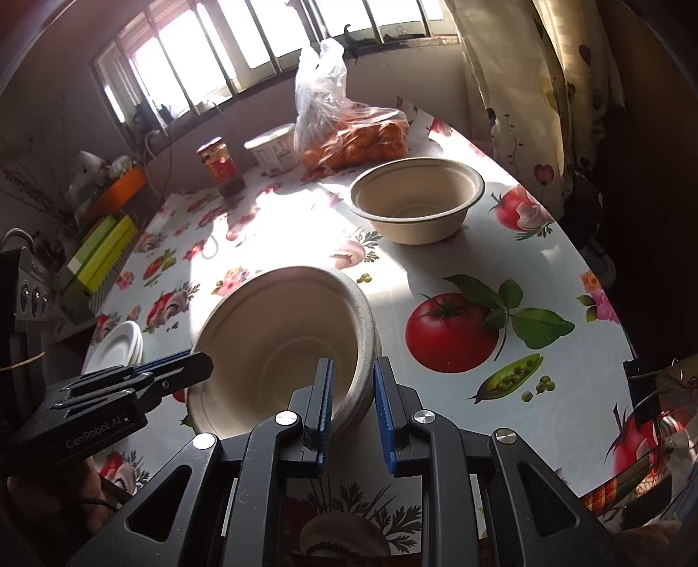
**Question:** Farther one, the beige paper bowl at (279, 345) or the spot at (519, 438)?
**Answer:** beige paper bowl at (279, 345)

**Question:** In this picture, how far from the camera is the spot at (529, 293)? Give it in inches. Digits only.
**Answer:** 7.0

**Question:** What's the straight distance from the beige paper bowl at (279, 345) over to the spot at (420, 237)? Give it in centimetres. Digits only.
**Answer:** 14.4

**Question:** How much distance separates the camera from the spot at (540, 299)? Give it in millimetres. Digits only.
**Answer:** 171

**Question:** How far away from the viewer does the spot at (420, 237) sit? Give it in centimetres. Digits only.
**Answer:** 21.9

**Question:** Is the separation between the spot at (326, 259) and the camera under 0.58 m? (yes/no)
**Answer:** Yes.

